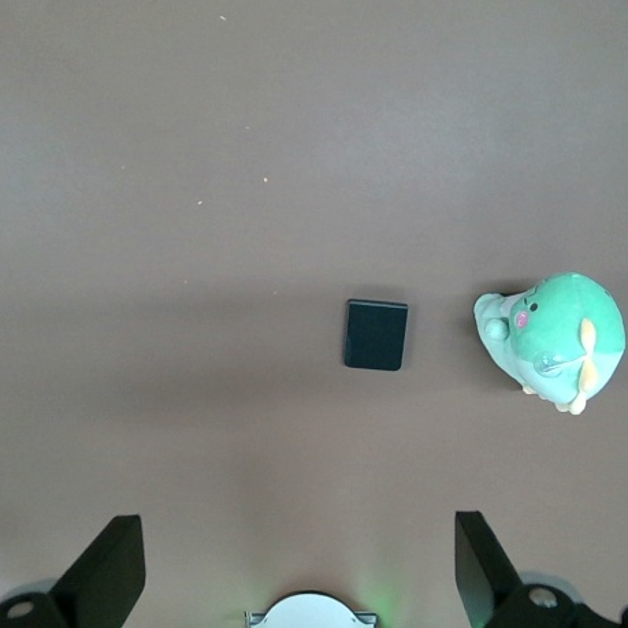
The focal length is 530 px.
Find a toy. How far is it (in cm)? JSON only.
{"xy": [557, 335], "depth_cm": 47.1}
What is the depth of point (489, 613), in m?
0.116
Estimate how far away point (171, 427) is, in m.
0.692
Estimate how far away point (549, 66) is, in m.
0.575
